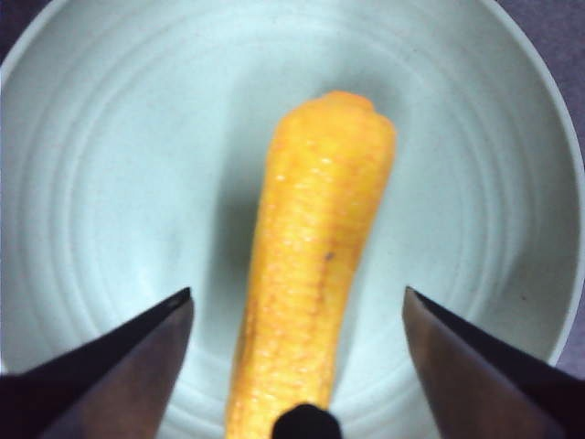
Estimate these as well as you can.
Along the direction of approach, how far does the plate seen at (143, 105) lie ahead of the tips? The forward offset of the plate seen at (143, 105) from the gripper's fingertips along the approach axis is 0.040 m.
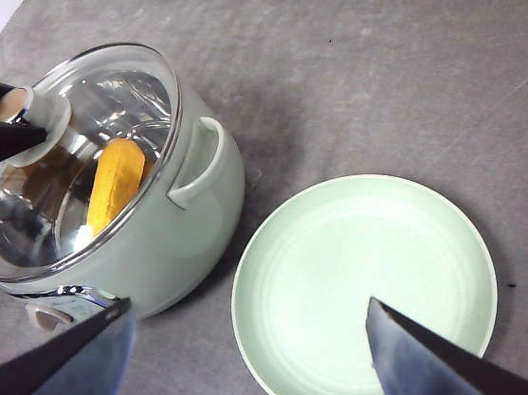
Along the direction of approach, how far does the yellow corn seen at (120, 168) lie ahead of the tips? The forward offset of the yellow corn seen at (120, 168) from the gripper's fingertips along the approach axis is 0.298 m.
